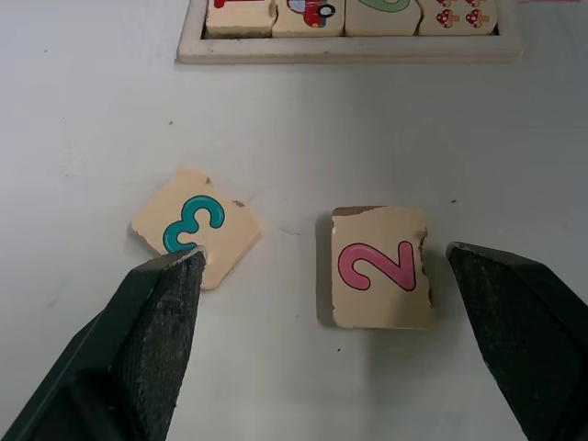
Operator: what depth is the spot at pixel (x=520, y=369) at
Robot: 7 centimeters, roughly.
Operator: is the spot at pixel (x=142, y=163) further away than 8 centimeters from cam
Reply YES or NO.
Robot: YES
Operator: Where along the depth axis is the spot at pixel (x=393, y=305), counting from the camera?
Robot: Maybe 10 centimeters.
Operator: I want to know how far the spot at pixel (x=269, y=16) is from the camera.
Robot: The camera is 14 centimeters from the spot at pixel (x=269, y=16).
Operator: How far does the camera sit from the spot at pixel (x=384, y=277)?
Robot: It's about 10 centimeters away.
